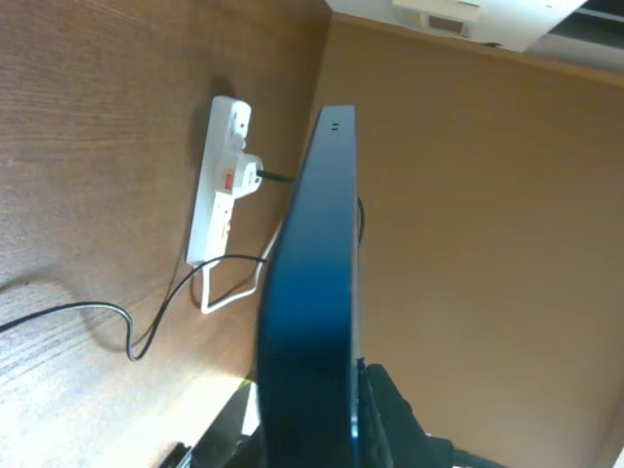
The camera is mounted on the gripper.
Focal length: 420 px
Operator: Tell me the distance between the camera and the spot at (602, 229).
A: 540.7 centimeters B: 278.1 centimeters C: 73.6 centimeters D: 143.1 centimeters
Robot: C
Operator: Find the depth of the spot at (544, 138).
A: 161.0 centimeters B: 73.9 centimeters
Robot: B
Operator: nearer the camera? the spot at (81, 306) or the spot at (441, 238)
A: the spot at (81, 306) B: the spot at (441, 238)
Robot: A
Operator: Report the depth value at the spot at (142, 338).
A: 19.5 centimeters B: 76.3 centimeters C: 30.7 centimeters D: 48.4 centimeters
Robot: D
